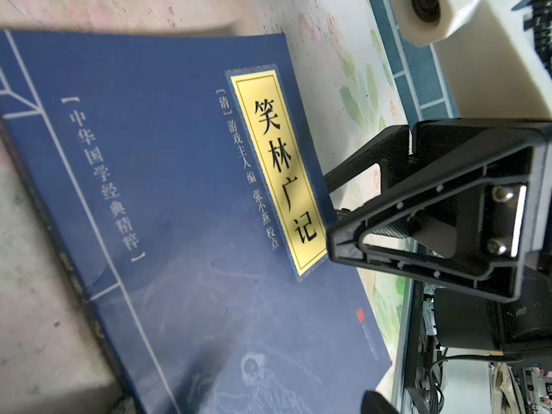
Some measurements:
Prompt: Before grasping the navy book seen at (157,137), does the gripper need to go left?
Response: yes

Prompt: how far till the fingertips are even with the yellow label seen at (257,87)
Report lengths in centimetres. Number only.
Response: 10.4

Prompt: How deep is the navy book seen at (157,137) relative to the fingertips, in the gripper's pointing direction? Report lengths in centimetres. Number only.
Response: 5.3

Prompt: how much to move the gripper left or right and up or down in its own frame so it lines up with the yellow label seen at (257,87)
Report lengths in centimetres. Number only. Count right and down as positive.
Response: (0.7, -7.8)

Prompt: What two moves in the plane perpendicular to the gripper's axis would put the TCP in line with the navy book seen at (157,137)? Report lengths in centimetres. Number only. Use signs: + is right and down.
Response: (-3.2, -6.6)

